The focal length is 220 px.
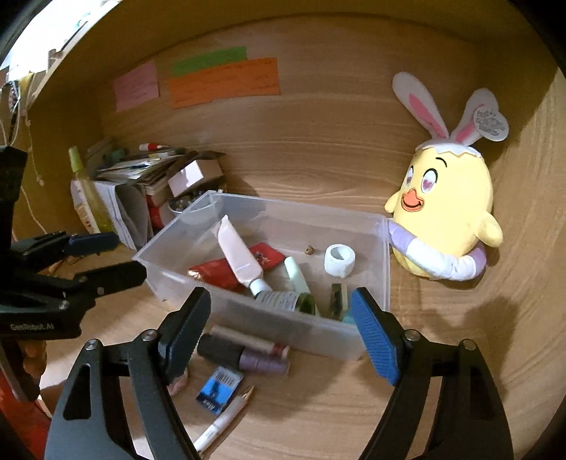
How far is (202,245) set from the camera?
0.32 metres

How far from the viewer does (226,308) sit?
0.19m

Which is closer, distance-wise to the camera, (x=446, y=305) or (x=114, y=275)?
(x=114, y=275)

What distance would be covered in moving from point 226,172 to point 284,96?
17.9 cm

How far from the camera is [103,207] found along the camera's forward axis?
0.31 meters

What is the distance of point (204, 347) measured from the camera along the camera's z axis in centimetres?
17.9

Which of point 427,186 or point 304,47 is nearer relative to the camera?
point 427,186

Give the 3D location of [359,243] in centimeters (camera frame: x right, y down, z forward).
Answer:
(10.9, 1.2, 28.3)

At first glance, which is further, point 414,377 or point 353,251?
point 353,251

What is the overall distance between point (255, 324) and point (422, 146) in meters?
0.28

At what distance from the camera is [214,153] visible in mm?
353

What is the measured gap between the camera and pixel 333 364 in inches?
7.17

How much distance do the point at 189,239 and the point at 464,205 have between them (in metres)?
0.34

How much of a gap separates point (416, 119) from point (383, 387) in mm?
338

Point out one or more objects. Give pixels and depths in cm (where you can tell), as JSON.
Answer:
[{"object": "clear plastic bin", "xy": [383, 268]}, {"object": "yellow-green bottle", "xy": [86, 191]}, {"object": "pink tube", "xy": [238, 258], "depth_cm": 27.6}, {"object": "red packet", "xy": [219, 274], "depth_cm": 25.4}, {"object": "blue packet", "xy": [219, 389], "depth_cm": 16.0}, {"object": "white pen", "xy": [222, 421]}]

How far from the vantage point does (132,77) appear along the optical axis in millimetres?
293

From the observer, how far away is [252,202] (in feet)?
0.99

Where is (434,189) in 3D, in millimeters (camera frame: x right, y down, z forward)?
(169, -49, 190)
